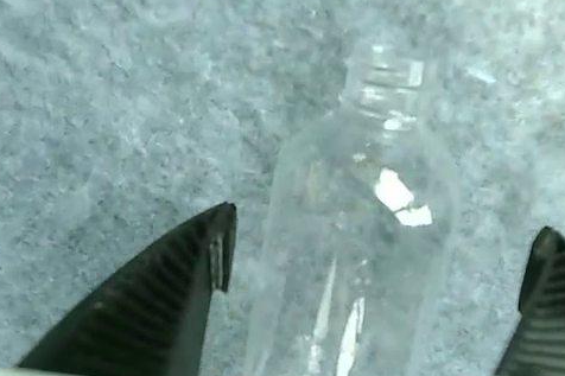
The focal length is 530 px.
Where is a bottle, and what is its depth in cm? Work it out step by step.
Pixel: (363, 203)
Edges: (268, 217), (449, 248)
Size in the image = √((449 − 268)² + (248 − 217)²) = 184 px
Physical size ≈ 5.1 cm
Depth = focal length × physical size ÷ size in the image = 530 × 5.1 ÷ 184 = 14.7 cm
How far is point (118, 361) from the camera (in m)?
0.081
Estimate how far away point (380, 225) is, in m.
0.145
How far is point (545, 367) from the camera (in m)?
0.079
